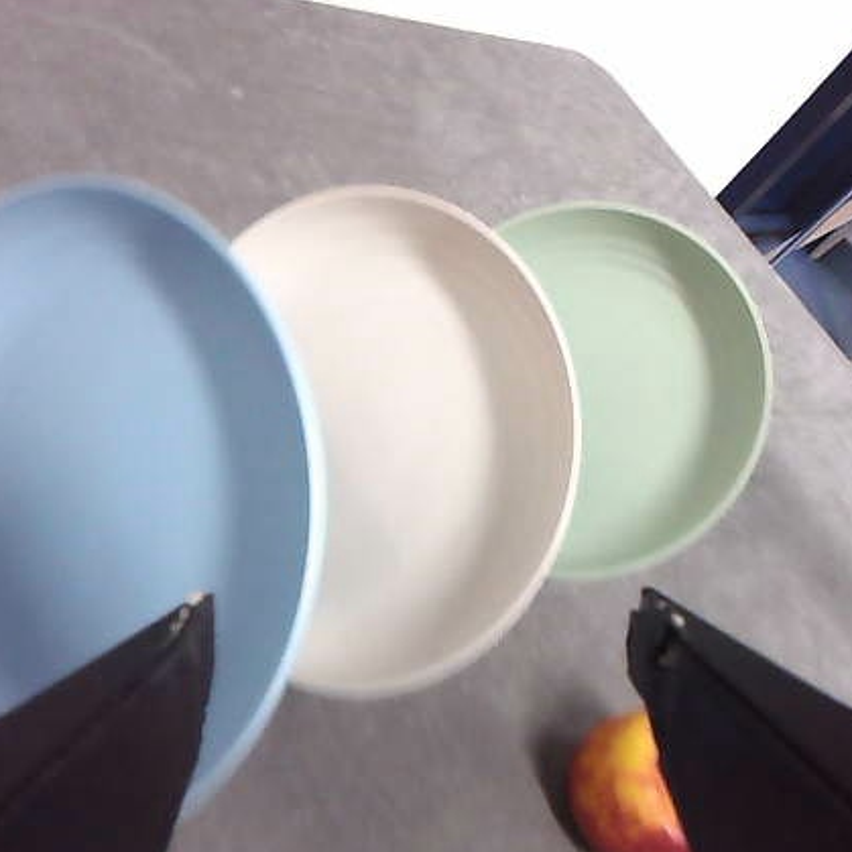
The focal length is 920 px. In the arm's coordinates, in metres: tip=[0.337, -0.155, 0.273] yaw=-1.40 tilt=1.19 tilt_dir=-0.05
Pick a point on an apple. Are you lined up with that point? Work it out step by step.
Apple: at (633, 798)
Spot straight below the gripper: below the image
Error right in the image ≈ 0.211 m
Error up in the image ≈ 0.093 m
Image right, in the arm's axes = (cos(yaw), sin(yaw)) = (cos(-1.40), sin(-1.40)) = (0.170, -0.985)
Image up, in the arm's axes = (-sin(yaw), cos(yaw)) = (0.985, 0.170)
Move = error right × image right + error up × image up = 0.211 × (0.170, -0.985) + 0.093 × (0.985, 0.170) = (0.127, -0.192) m
Target = tip + move = (0.337, -0.155) + (0.127, -0.192) = (0.464, -0.347) m
Length of the move = √(0.127² + (-0.192)²) = 0.230 m
Lined up (within 0.02 m)? 0.230 ≥ 0.02, so no
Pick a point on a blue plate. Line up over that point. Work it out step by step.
Blue plate: at (68, 458)
Spot straight below the gripper: below the image
Error right in the image ≈ -0.052 m
Error up in the image ≈ 0.140 m
Image right, in the arm's axes = (cos(yaw), sin(yaw)) = (cos(-1.40), sin(-1.40)) = (0.170, -0.985)
Image up, in the arm's axes = (-sin(yaw), cos(yaw)) = (0.985, 0.170)
Move = error right × image right + error up × image up = -0.052 × (0.170, -0.985) + 0.140 × (0.985, 0.170) = (0.129, 0.075) m
Target = tip + move = (0.337, -0.155) + (0.129, 0.075) = (0.466, -0.080) m
Length of the move = √(0.129² + 0.075²) = 0.149 m
Already lined up (within 0.02 m)? 0.149 ≥ 0.02, so no
